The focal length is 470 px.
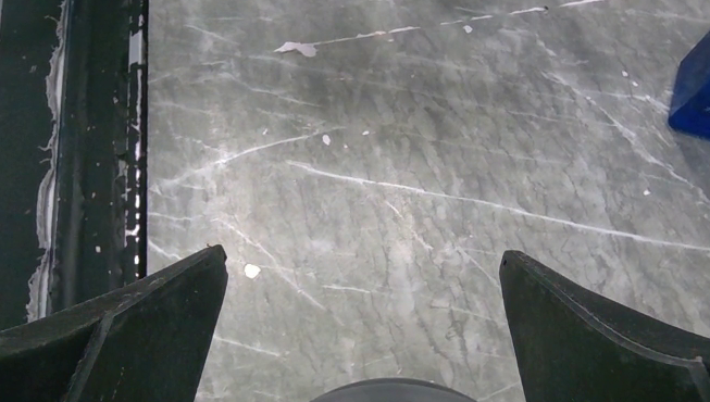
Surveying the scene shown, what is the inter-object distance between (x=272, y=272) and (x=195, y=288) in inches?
7.54

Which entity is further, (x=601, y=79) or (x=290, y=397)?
(x=601, y=79)

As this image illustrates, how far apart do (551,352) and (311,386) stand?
0.219 meters

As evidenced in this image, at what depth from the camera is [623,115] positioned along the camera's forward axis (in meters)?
0.330

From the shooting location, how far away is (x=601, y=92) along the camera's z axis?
0.337 meters

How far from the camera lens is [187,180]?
1.136 ft

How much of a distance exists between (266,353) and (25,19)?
344 mm

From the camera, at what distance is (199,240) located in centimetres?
33.1

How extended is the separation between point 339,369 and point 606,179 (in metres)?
0.220

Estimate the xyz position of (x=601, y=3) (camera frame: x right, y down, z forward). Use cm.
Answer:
(19.5, -15.6, 36.1)

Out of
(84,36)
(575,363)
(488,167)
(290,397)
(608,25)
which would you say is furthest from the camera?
(84,36)

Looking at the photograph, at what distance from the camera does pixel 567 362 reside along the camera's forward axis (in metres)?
0.093

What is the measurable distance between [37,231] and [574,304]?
363 millimetres

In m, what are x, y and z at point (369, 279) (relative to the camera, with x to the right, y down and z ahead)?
(0.010, 0.052, 0.311)

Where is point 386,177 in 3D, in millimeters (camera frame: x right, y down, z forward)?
(22, -16, 332)

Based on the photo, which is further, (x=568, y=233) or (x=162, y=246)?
(x=162, y=246)

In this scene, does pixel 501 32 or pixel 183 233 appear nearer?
pixel 183 233

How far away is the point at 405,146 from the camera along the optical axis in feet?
1.110

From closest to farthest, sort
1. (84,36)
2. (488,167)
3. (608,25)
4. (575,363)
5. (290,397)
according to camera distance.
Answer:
1. (575,363)
2. (290,397)
3. (488,167)
4. (608,25)
5. (84,36)

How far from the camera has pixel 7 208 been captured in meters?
0.348

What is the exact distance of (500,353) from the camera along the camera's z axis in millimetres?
288

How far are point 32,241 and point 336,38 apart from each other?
265mm

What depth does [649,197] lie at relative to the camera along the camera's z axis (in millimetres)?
309
